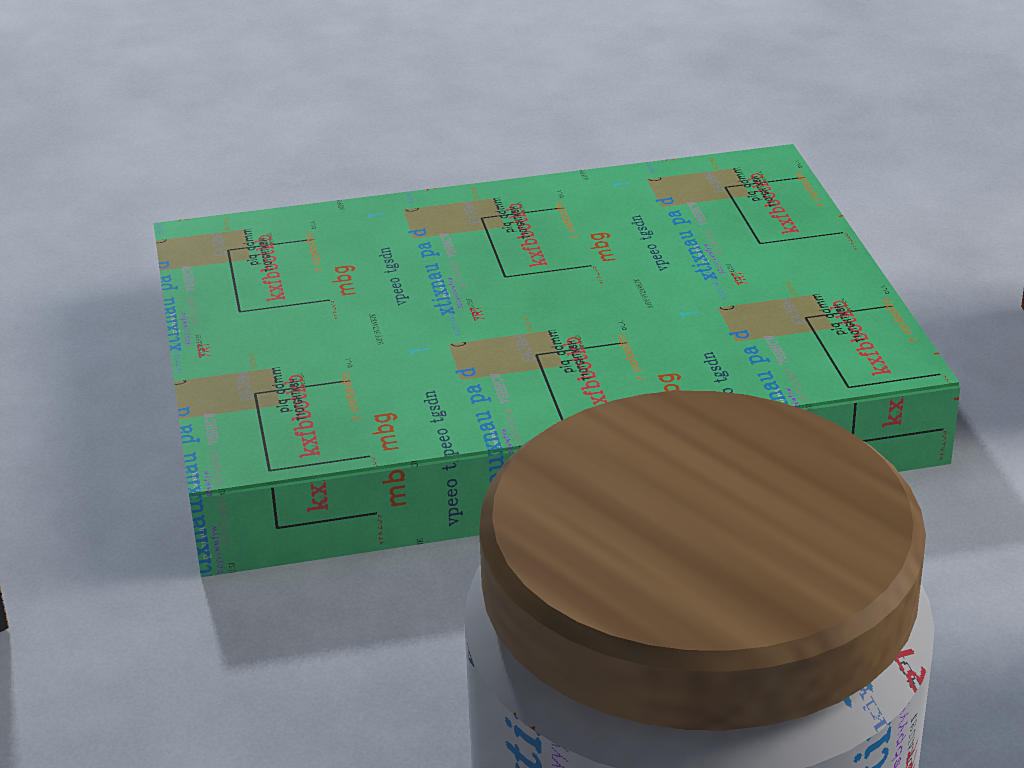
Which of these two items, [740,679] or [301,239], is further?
[301,239]

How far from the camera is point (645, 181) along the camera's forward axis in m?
0.58

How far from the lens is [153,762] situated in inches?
16.88

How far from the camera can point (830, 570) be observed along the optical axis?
0.955 ft

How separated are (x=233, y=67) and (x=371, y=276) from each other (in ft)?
0.63

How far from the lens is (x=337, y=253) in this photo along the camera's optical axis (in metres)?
0.55

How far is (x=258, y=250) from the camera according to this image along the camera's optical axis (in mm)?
554

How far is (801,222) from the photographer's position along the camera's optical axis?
560 millimetres

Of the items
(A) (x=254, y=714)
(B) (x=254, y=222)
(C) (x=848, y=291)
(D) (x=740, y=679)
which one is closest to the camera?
(D) (x=740, y=679)

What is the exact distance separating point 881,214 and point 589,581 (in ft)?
1.13

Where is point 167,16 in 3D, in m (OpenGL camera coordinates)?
(-0.125, 0.134, -0.741)

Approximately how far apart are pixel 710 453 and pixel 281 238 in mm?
267

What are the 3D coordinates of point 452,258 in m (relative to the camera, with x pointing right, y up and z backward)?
(-0.016, 0.034, -0.548)

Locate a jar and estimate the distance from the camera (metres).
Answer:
[698,594], 0.287 metres

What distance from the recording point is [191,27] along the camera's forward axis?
2.402 feet

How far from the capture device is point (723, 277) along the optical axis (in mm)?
537

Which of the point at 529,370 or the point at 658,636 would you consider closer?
the point at 658,636

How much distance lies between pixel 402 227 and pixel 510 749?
28.0 cm
